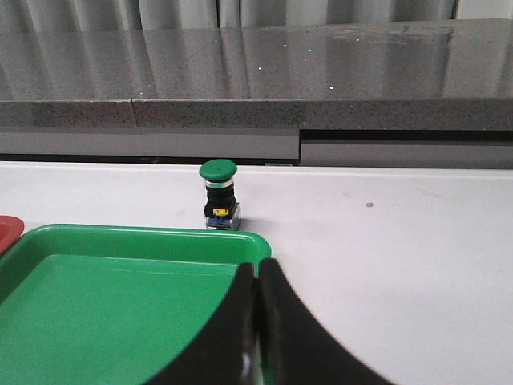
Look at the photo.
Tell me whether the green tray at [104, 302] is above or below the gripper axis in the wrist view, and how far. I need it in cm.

14.8 centimeters down

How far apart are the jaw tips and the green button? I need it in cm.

About 27.8 centimeters

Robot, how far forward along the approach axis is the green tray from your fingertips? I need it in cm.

About 18.9 centimeters

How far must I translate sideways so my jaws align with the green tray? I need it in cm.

13.4 centimeters left

